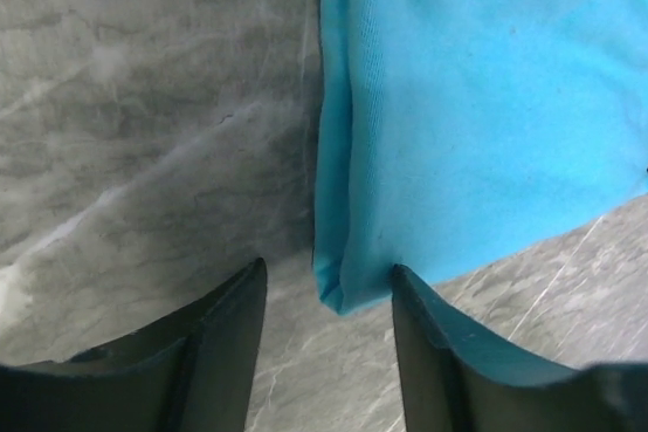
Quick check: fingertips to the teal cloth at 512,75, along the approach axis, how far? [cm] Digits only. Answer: 4.4
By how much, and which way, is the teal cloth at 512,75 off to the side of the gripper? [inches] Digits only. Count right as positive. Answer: 2.3
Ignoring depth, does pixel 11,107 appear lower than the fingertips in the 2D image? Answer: no
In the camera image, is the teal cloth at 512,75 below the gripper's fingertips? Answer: no
